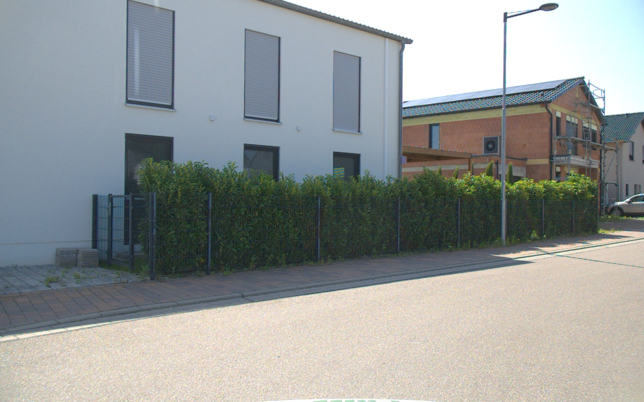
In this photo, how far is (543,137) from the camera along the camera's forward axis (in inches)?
1099

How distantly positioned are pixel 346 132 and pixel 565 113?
767 inches

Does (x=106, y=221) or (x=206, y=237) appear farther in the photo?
(x=106, y=221)

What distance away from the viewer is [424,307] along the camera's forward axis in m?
7.40

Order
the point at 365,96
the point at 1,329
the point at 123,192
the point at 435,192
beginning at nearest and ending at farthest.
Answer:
the point at 1,329 → the point at 123,192 → the point at 435,192 → the point at 365,96

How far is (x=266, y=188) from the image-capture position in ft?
34.0

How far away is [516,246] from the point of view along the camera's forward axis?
15284 millimetres

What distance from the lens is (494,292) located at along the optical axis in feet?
28.0

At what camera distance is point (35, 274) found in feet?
31.2

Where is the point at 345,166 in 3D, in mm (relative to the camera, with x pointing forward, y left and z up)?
(15434, -672, 945)

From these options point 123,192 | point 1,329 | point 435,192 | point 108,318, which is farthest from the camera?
point 435,192

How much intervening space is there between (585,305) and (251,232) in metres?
5.69

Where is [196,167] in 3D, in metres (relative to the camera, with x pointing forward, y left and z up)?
(10.05, 2.31, 0.58)

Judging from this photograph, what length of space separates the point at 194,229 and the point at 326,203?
3.06 meters

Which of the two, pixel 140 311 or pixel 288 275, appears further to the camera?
pixel 288 275

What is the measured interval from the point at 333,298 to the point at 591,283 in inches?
193

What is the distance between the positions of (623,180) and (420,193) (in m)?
32.3

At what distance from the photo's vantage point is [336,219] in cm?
1166

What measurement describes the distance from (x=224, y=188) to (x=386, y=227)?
445 centimetres

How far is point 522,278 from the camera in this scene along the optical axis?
9.99 meters

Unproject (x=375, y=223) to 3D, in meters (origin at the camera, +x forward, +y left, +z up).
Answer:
(12.53, -1.23, -0.50)

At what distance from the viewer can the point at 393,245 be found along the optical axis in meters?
12.9
